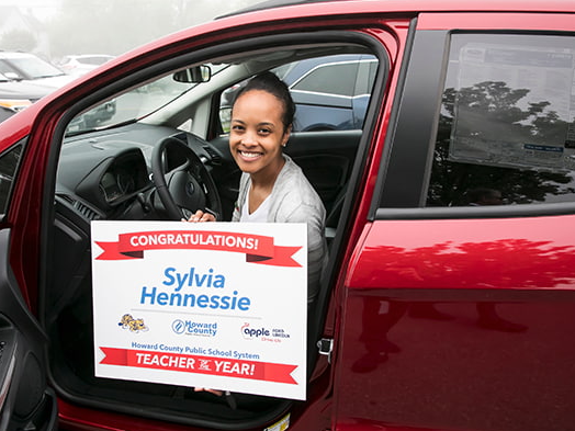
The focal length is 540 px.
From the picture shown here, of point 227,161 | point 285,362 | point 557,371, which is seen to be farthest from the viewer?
point 227,161

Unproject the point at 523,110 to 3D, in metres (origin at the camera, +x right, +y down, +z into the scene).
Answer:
(0.54, -0.24, 1.26)

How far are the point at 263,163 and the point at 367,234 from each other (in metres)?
0.50

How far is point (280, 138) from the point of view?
1683 millimetres

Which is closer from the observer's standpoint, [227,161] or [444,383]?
[444,383]

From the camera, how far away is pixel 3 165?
1663mm

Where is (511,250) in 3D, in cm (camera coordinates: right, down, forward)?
(48, 8, 118)

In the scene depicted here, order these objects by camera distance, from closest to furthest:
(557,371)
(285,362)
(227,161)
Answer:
(557,371) → (285,362) → (227,161)

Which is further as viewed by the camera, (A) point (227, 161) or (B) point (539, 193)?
(A) point (227, 161)

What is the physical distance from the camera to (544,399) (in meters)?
1.21

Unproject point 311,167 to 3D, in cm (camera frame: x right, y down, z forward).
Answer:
(14, -28, 318)

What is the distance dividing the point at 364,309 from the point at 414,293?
12cm

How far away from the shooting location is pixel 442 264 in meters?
1.19

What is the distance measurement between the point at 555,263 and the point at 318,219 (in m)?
0.65

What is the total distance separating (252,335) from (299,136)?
1.97m

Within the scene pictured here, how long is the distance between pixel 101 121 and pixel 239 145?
185 cm

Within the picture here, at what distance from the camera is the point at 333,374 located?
1366 mm

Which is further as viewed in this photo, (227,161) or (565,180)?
(227,161)

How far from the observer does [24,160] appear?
5.41 feet

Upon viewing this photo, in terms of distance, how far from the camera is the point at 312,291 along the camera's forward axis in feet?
5.10

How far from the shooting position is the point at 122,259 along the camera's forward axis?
4.97 ft

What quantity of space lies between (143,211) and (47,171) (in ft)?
1.63

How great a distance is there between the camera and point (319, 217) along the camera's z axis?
1609mm
